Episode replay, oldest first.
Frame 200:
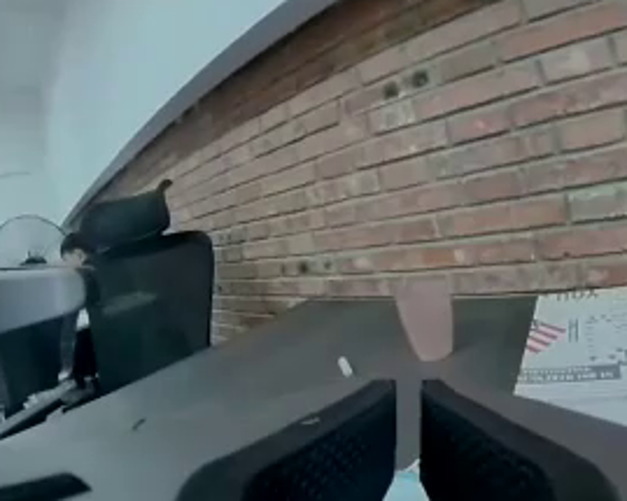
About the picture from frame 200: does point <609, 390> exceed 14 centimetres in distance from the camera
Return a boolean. True
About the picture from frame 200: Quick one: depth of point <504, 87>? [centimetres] 49.3 centimetres
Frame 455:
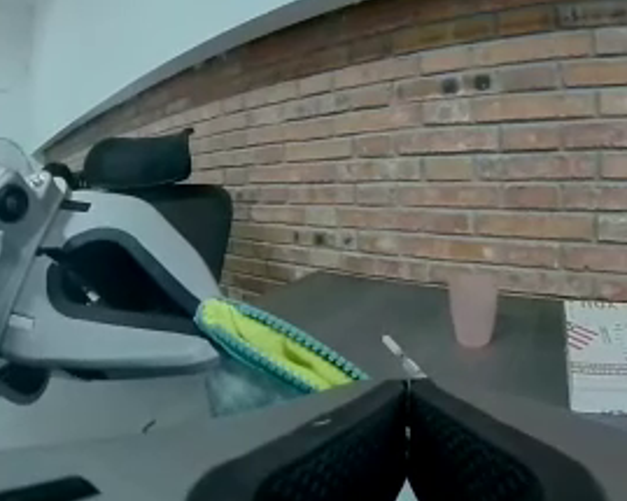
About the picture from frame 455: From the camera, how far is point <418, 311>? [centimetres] 66.5 centimetres
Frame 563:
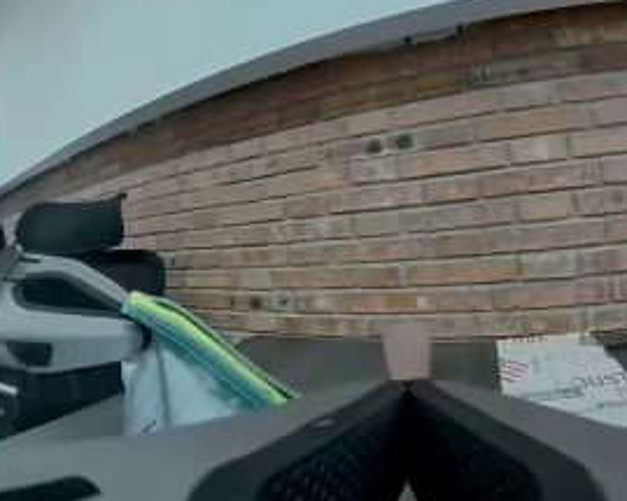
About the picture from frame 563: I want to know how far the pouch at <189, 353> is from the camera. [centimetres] 21.4 centimetres
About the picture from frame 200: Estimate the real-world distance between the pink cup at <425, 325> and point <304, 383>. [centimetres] 20.0 centimetres
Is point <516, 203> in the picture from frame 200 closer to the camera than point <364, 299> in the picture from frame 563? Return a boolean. True
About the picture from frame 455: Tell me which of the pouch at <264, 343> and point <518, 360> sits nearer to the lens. The pouch at <264, 343>
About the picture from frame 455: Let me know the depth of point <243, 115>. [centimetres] 110.9 centimetres
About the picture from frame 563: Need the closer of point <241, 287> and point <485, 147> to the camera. Point <485, 147>
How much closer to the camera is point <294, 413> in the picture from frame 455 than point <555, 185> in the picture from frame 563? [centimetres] 47.2 centimetres
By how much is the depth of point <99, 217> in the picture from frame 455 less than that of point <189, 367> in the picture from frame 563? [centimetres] 3.5 centimetres
